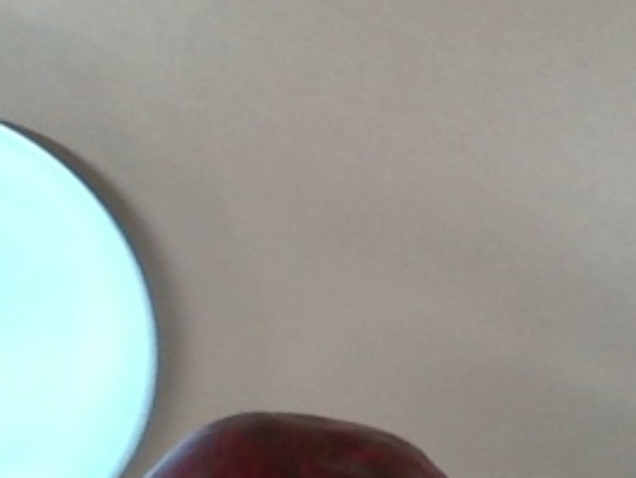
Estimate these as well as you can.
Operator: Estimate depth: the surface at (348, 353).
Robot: I'd estimate 0.419m.
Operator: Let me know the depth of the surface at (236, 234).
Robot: Around 0.410m.
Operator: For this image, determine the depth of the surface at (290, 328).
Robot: I'd estimate 0.417m.
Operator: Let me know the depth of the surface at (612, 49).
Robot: About 0.400m from the camera.
